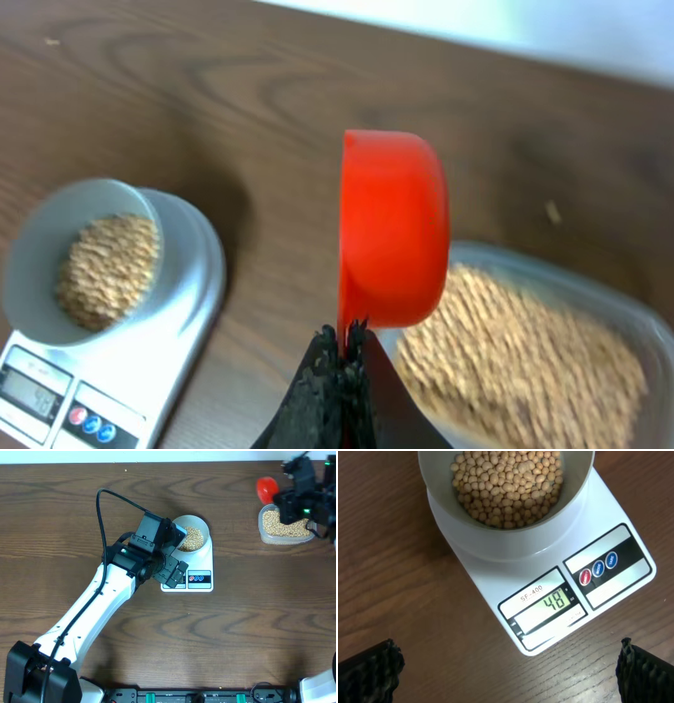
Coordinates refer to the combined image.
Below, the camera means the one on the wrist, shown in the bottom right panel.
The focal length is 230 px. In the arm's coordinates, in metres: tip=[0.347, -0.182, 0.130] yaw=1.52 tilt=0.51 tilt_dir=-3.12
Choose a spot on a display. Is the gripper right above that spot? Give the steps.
Display: pixel (548, 603)
Spot straight below the gripper: (515, 620)
Error right in the picture ~ 0.031 m
Error up in the picture ~ 0.017 m
Picture right, in the arm's axes = (cos(yaw), sin(yaw)) = (cos(1.52), sin(1.52)) = (0.051, 0.999)
Picture up, in the arm's axes = (-sin(yaw), cos(yaw)) = (-0.999, 0.051)
Move = error right * picture right + error up * picture up = 0.031 * (0.051, 0.999) + 0.017 * (-0.999, 0.051) = (-0.015, 0.032) m
Target = tip + move = (0.347, -0.182) + (-0.015, 0.032) = (0.332, -0.150) m
Distance to move = sqrt((-0.015)**2 + 0.032**2) = 0.035 m
Lined up (within 0.02 m)? 0.035 >= 0.02, so no
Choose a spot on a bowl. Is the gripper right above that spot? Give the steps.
Bowl: pixel (569, 502)
Spot straight below the gripper: (515, 620)
Error right in the picture ~ 0.037 m
Error up in the picture ~ 0.085 m
Picture right, in the arm's axes = (cos(yaw), sin(yaw)) = (cos(1.52), sin(1.52)) = (0.051, 0.999)
Picture up, in the arm's axes = (-sin(yaw), cos(yaw)) = (-0.999, 0.051)
Move = error right * picture right + error up * picture up = 0.037 * (0.051, 0.999) + 0.085 * (-0.999, 0.051) = (-0.083, 0.041) m
Target = tip + move = (0.347, -0.182) + (-0.083, 0.041) = (0.264, -0.141) m
Distance to move = sqrt((-0.083)**2 + 0.041**2) = 0.093 m
Lined up (within 0.02 m)? 0.093 >= 0.02, so no
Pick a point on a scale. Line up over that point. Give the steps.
Scale: pixel (614, 535)
Spot straight below the gripper: (515, 620)
Error right in the picture ~ 0.091 m
Error up in the picture ~ 0.079 m
Picture right, in the arm's axes = (cos(yaw), sin(yaw)) = (cos(1.52), sin(1.52)) = (0.051, 0.999)
Picture up, in the arm's axes = (-sin(yaw), cos(yaw)) = (-0.999, 0.051)
Move = error right * picture right + error up * picture up = 0.091 * (0.051, 0.999) + 0.079 * (-0.999, 0.051) = (-0.074, 0.095) m
Target = tip + move = (0.347, -0.182) + (-0.074, 0.095) = (0.273, -0.087) m
Distance to move = sqrt((-0.074)**2 + 0.095**2) = 0.120 m
Lined up already (within 0.02 m)? 0.120 >= 0.02, so no
